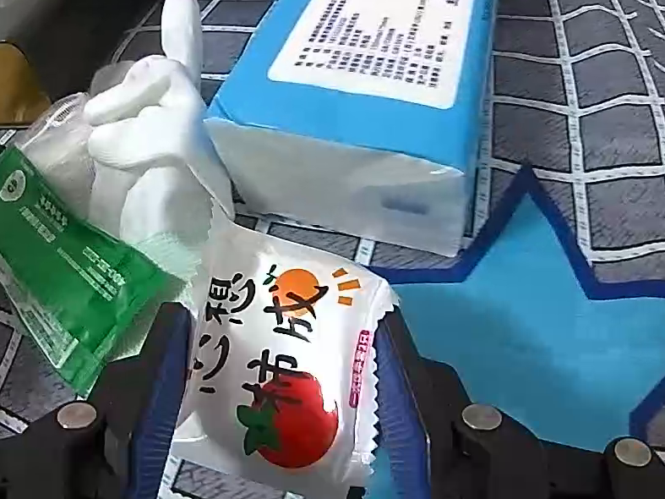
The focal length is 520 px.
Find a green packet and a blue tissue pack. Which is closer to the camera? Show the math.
Green packet: pixel (79, 287), depth ≈ 18.2 cm
Blue tissue pack: pixel (346, 115), depth ≈ 16.0 cm
Compare the depths: 16.0 < 18.2
Closer to the camera: blue tissue pack
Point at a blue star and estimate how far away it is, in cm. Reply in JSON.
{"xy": [580, 355], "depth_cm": 14.7}
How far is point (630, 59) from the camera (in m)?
0.213
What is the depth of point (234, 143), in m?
0.178
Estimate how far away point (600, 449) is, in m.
0.124
